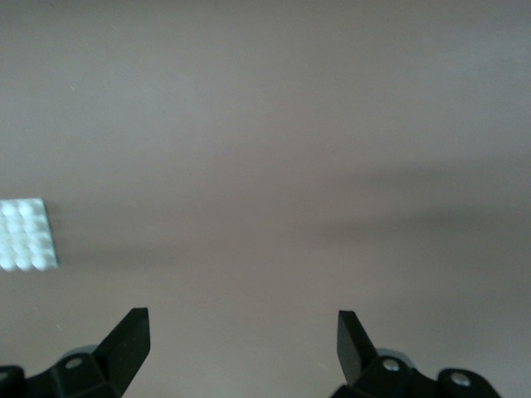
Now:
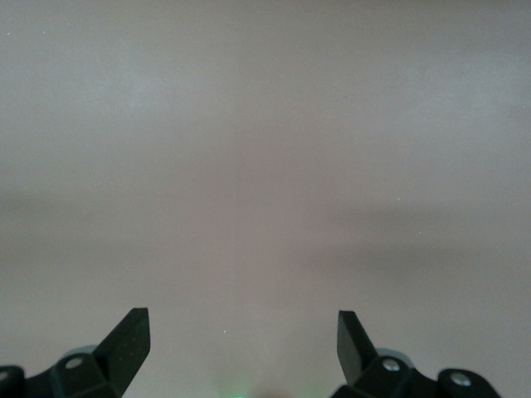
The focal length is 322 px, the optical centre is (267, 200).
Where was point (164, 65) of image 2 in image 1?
[229, 92]
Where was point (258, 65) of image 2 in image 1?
[332, 75]
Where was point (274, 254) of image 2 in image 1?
[369, 281]
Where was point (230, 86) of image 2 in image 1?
[303, 104]
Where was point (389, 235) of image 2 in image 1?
[504, 246]
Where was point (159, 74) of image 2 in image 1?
[224, 102]
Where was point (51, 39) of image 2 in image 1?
[111, 84]
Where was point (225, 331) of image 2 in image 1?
[322, 365]
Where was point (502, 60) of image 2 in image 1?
out of view
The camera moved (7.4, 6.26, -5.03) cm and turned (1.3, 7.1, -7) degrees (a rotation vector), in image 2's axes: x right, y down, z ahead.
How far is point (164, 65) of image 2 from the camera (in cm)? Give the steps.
Match in image 1: (229, 92)
Lens distortion: small
Corrected for the turn = (229, 92) rotated by (-1.3, -7.1, 7) degrees = (202, 92)
Parallax in x = 202 - 164 = 38 px
Pixels from centre = 202 - 267 = -65 px
Depth = (focal length * move right - pixels from centre * move ahead) / parallax = (322 * 7.4 - (-65) * (-5.03)) / 38 = (2382.8 - 326.95) / 38 = 2055.85 / 38 = 54.1 cm
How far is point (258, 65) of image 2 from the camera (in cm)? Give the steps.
Match in image 1: (332, 75)
Lens distortion: small
Corrected for the turn = (332, 75) rotated by (-1.3, -7.1, 7) degrees = (305, 92)
Parallax in x = 305 - 258 = 47 px
Pixels from centre = 305 - 267 = 38 px
Depth = (focal length * move right - pixels from centre * move ahead) / parallax = (322 * 7.4 - 38 * (-5.03)) / 47 = (2382.8 - (-191.14)) / 47 = 2573.94 / 47 = 54.8 cm
